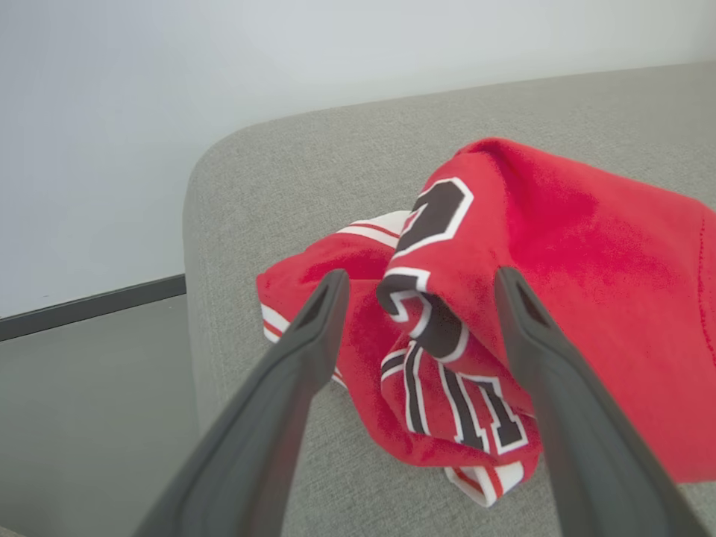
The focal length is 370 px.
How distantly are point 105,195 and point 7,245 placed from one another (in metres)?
0.17

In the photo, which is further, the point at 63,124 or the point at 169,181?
the point at 169,181

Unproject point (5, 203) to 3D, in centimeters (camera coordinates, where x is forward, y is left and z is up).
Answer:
(50.9, 45.1, 8.3)

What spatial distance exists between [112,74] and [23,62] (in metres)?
0.08

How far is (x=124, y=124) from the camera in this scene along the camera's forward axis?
1.506 ft

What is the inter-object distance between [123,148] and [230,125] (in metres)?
0.13

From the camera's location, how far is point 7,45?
0.37m

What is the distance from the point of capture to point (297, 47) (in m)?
0.42

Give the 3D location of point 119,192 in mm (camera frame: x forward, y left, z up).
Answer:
(532, 320, 103)

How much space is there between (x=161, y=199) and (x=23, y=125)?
164 mm

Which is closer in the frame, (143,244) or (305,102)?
(305,102)

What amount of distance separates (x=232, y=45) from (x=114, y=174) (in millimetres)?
238

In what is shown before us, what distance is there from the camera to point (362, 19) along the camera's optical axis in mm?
413

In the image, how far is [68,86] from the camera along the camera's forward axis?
1.359ft

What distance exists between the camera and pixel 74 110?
436 millimetres

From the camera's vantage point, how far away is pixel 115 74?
1.357 ft

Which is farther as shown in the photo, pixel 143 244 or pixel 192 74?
pixel 143 244

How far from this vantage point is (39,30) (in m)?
0.37

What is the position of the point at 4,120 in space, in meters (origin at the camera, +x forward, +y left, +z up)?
(0.428, 0.385, 0.162)

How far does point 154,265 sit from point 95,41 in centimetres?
35.9

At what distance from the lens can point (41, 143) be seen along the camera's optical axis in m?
0.46
